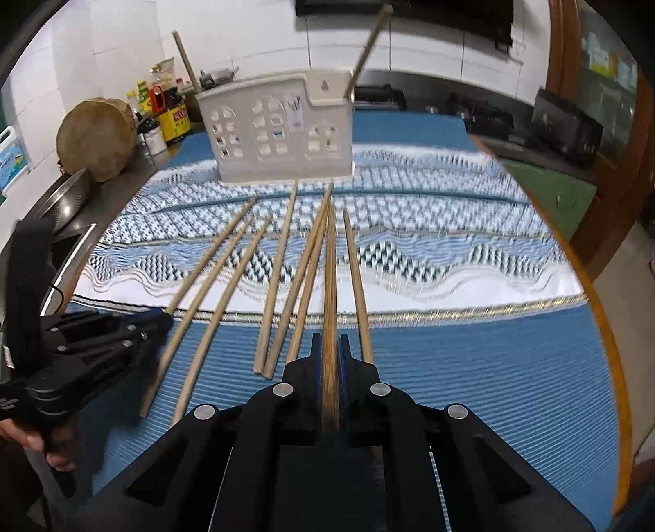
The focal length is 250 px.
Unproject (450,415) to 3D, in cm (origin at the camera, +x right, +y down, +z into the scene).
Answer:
(3.7, 4.1, 6.1)

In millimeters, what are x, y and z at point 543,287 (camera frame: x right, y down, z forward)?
(227, 10, 192)

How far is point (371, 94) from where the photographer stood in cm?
63.3

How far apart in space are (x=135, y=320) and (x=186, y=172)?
344 mm

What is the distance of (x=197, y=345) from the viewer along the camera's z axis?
0.602 ft

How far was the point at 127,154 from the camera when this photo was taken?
19.77 inches

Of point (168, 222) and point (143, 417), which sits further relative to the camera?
point (168, 222)

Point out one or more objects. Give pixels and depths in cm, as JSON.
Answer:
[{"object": "holder", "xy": [281, 131], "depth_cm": 25.9}]

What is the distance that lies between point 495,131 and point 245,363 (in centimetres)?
92.7

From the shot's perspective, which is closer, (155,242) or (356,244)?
(356,244)

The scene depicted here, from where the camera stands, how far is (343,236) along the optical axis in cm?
24.9

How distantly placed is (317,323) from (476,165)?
1.219ft

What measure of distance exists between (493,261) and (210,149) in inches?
21.46

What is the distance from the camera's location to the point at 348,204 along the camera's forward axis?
0.918 ft

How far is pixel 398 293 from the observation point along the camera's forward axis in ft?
0.668

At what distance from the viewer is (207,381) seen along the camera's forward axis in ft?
0.540

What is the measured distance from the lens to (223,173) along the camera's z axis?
0.317 meters

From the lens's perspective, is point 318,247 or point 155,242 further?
point 155,242
